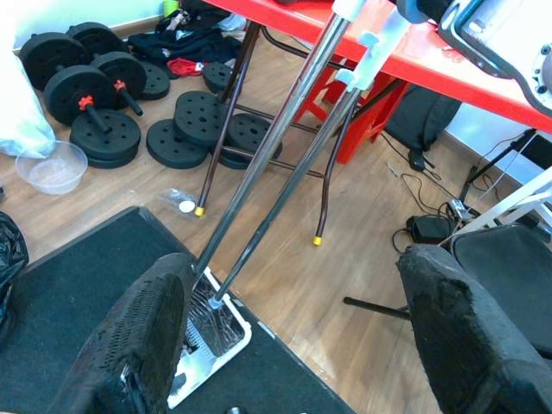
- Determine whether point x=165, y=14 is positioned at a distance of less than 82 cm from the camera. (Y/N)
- N
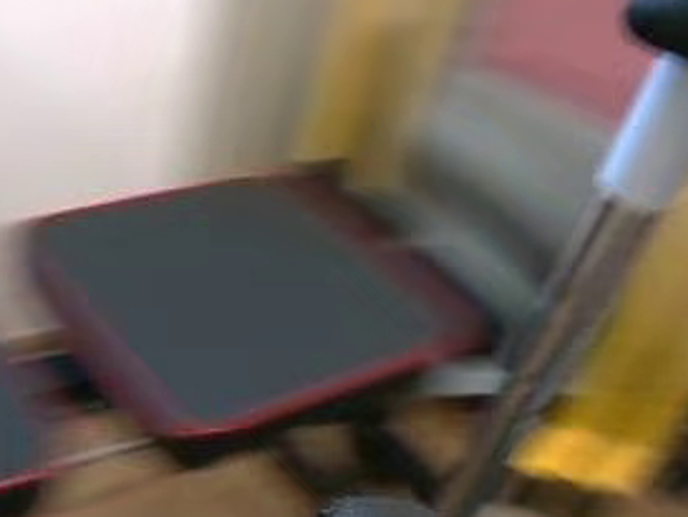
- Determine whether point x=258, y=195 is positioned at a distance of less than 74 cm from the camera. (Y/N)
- N
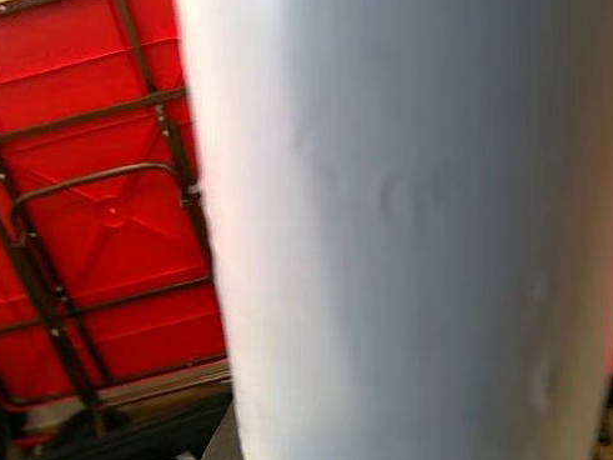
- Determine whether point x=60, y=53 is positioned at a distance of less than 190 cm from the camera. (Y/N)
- Y
